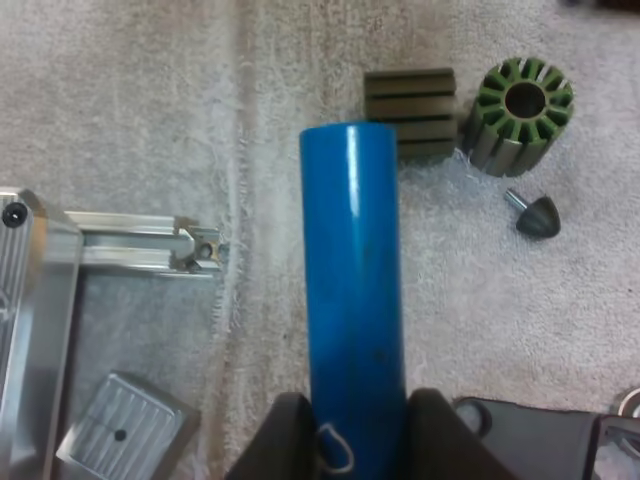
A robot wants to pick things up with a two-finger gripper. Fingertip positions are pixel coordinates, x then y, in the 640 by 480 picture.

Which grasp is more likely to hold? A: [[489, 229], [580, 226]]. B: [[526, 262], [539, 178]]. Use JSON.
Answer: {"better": "A", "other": "blocked"}

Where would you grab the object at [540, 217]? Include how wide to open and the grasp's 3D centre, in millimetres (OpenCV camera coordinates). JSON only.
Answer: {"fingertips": [[496, 224], [569, 216]], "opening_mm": 33, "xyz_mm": [94, -14, 285]}

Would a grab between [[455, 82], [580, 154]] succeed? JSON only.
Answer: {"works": true}

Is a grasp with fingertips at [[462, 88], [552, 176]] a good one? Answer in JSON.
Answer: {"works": true}

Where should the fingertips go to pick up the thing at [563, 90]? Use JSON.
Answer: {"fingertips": [[449, 99], [571, 160]]}

